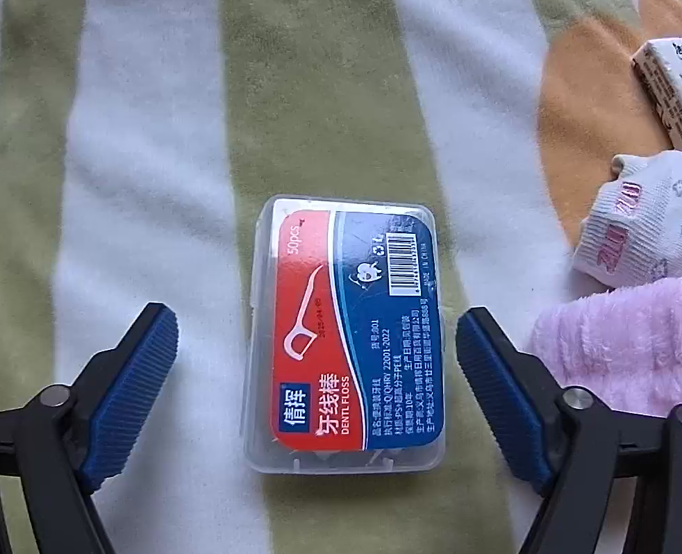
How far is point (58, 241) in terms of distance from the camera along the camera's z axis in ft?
0.404

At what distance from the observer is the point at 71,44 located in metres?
0.135

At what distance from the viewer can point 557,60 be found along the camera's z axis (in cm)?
15.3

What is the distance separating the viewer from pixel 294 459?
0.335 feet

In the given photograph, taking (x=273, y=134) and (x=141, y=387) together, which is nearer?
(x=141, y=387)

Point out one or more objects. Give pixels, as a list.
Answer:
- clear dental floss box (350, 334)

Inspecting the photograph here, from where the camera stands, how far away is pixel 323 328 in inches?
4.12

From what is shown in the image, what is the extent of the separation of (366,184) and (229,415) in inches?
3.24

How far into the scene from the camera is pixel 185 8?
141 mm

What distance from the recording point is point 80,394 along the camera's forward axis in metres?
0.075

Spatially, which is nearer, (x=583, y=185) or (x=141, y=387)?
(x=141, y=387)

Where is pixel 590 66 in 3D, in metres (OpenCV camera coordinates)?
(0.117, -0.092, 0.157)

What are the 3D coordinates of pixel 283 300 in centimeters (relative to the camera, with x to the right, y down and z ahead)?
(-1.4, 0.6, 10.5)

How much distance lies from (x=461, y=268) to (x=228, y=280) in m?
0.072

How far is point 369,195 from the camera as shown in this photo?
0.134 m

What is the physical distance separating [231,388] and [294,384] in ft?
0.090

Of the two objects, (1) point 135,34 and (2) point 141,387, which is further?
(1) point 135,34

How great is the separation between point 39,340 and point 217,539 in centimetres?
8.4
